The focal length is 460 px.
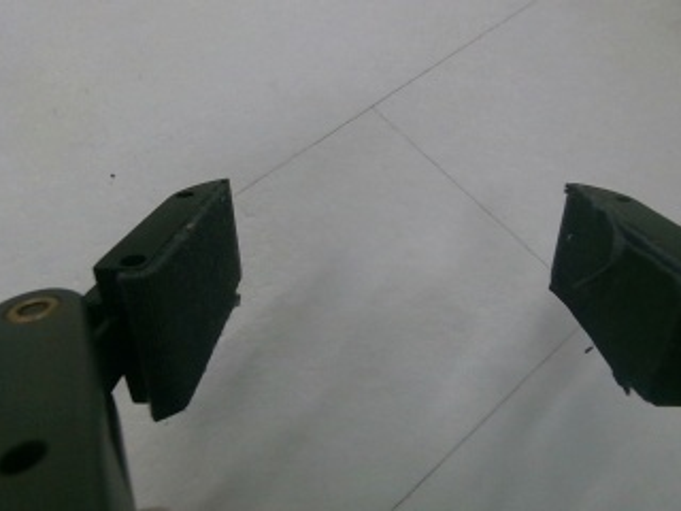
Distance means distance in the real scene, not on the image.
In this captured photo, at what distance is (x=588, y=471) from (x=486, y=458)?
23 mm

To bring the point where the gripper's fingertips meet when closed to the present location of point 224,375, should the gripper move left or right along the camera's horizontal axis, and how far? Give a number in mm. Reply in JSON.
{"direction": "left", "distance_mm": 40}

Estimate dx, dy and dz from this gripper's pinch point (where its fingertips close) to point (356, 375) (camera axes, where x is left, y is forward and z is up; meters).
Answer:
(0.007, 0.009, -0.035)

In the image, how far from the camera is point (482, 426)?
10.9cm

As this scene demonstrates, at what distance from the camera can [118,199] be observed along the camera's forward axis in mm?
143

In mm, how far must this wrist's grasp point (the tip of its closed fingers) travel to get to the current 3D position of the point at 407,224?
28

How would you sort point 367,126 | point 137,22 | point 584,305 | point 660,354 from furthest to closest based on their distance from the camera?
point 137,22, point 367,126, point 584,305, point 660,354

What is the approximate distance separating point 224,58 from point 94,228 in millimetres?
74

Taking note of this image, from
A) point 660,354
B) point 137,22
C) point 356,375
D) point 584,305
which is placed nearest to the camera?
point 660,354

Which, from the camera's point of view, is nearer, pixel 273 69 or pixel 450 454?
pixel 450 454

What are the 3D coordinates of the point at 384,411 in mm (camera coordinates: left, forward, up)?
(-11, 112, -38)

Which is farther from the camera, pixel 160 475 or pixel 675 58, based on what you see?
pixel 675 58

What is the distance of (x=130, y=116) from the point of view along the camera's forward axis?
156mm

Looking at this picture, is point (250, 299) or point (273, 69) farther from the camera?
point (273, 69)

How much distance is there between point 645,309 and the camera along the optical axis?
7.7 centimetres

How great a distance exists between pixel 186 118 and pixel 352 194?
0.206ft

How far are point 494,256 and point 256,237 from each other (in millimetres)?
68

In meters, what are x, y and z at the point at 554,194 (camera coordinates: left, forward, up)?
(-0.064, 0.135, 0.018)

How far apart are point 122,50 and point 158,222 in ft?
0.39

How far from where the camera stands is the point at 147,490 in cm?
10.7

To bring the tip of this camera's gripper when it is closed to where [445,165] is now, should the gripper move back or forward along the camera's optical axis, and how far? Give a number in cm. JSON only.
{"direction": "forward", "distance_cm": 3.4}

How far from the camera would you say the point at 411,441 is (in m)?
0.11

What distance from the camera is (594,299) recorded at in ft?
0.30

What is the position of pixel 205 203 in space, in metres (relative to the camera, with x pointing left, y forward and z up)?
(0.026, 0.091, 0.010)

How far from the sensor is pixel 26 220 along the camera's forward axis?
0.14 metres

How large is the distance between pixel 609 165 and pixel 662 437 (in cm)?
7.9

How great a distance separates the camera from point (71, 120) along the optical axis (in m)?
0.16
